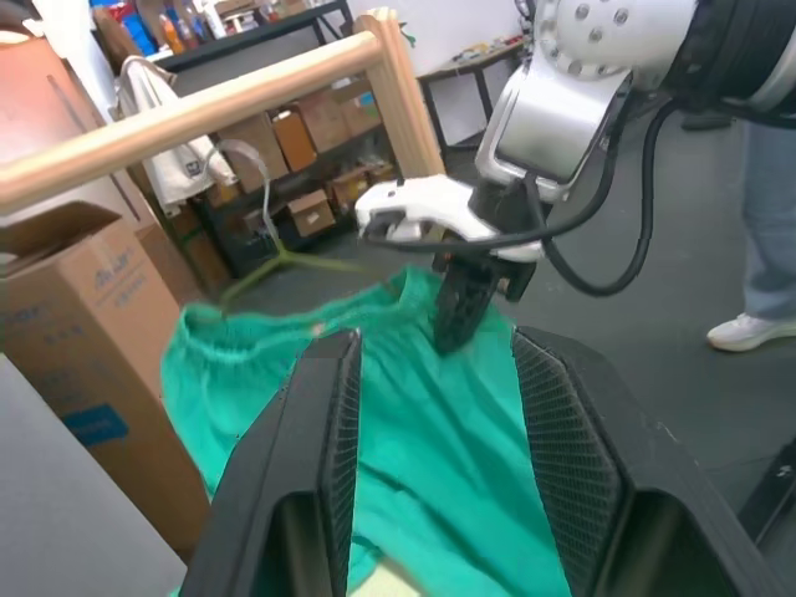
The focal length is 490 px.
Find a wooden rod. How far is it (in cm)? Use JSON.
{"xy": [31, 179], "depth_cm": 27.8}
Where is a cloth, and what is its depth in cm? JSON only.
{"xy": [432, 448], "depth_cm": 31.9}
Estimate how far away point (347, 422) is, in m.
0.075
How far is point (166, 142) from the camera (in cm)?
31.1
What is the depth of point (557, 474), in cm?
7.8
